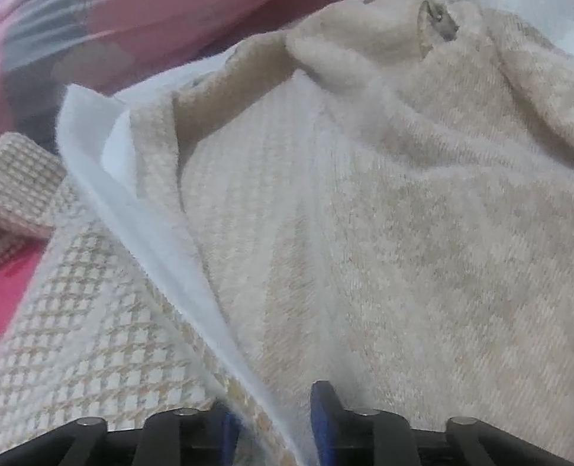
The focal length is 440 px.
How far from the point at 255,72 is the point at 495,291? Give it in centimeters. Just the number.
31.8
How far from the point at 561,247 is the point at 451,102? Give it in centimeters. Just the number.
12.5
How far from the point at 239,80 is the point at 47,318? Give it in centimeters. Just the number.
26.2
